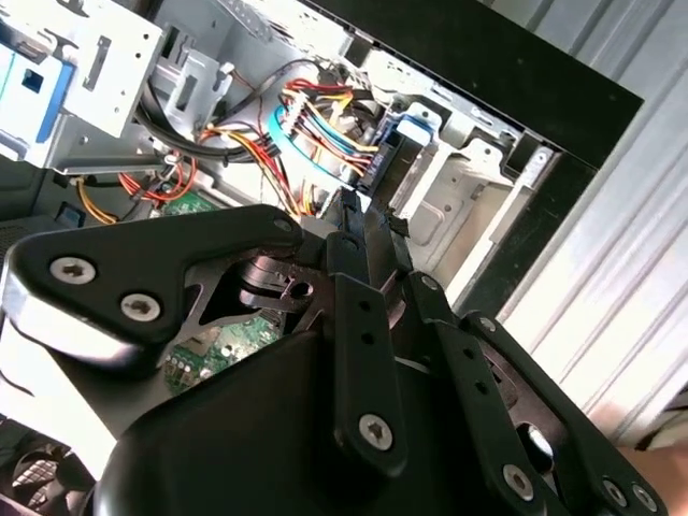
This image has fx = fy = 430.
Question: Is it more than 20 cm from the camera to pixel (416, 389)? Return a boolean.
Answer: False

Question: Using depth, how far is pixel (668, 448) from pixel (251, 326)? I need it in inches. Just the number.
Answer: 16

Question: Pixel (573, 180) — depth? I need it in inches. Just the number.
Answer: 8

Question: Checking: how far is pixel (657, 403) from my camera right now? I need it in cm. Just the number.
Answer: 40

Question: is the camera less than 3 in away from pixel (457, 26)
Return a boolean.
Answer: False

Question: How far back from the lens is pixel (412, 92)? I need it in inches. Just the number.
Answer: 8

